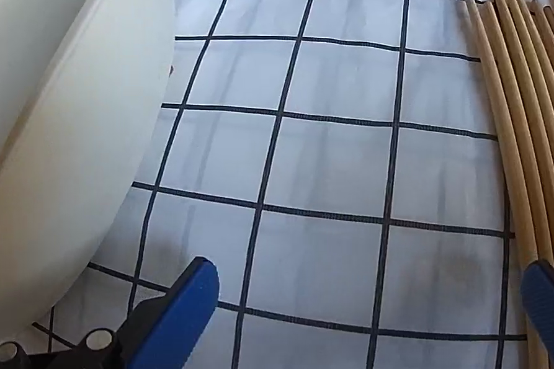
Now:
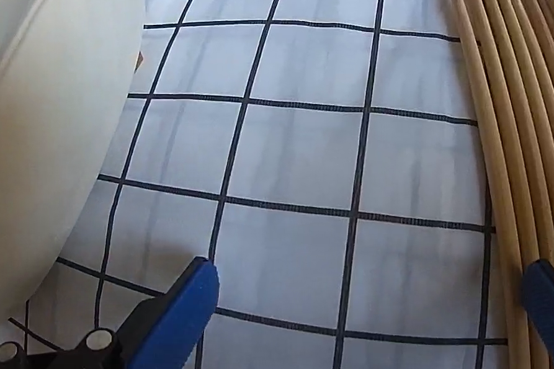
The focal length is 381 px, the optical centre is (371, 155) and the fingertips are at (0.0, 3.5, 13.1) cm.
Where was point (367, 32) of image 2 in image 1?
[393, 51]
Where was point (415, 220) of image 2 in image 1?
[441, 226]
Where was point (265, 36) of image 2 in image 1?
[296, 52]
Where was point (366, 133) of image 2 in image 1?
[396, 146]
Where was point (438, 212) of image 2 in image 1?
[463, 219]
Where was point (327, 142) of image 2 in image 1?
[361, 154]
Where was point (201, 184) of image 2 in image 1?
[239, 192]
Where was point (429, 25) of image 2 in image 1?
[451, 45]
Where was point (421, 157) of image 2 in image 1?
[447, 168]
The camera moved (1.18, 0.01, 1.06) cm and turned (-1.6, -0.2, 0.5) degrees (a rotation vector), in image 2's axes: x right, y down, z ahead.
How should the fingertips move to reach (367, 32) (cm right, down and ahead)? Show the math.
Same point in image 1: (393, 51)
Lens distortion: small
Corrected for the turn = (393, 51) rotated by (1.6, 0.2, -0.5) degrees = (394, 39)
Parallax in x = 394 − 367 = 27 px
Pixels from centre = 394 − 371 = 23 px
Depth = (focal length × move right − pixels from centre × move ahead) ÷ parallax = (381 × 1.18 − 23 × 1.06) ÷ 27 = (449.58 − 24.38) ÷ 27 = 425.2 ÷ 27 = 15.7 cm
Right of the camera ≈ -0.2 cm
Down from the camera ≈ -5.3 cm
Offset = (right, down, depth) − fingertips = (-0.2, -5.3, 15.7) − (0.0, 3.5, 13.1) = (-0.2, -8.8, 2.6) cm
Between the fingers? no
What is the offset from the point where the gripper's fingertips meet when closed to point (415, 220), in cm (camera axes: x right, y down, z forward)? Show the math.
Same point in image 1: (441, 226)
Lens distortion: small
Corrected for the turn = (441, 226) rotated by (1.6, 0.2, -0.5) degrees = (443, 214)
Parallax in x = 443 − 415 = 28 px
Pixels from centre = 443 − 371 = 72 px
Depth = (focal length × move right − pixels from centre × move ahead) ÷ parallax = (381 × 1.18 − 72 × 1.06) ÷ 28 = (449.58 − 76.32) ÷ 28 = 373.26 ÷ 28 = 13.3 cm
Right of the camera = (x − centre x) × depth ÷ focal length = (415 − 371) × 13.3 ÷ 381 = 1.5 cm
Down from the camera = (y − centre y) × depth ÷ focal length = (220 − 155) × 13.3 ÷ 381 = 2.3 cm
Offset = (right, down, depth) − fingertips = (1.5, 2.3, 13.3) − (0.0, 3.5, 13.1) = (1.5, -1.2, 0.2) cm
Between the fingers? maybe
